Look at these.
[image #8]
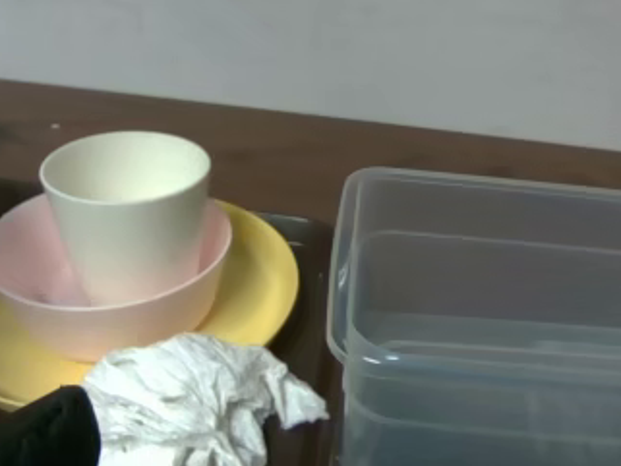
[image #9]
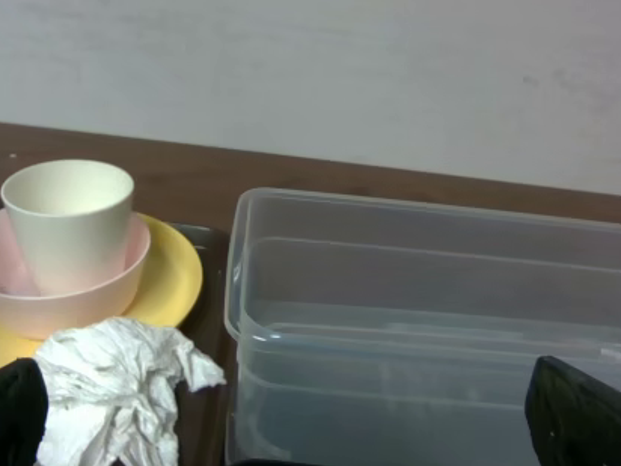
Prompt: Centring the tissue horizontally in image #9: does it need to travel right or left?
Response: right

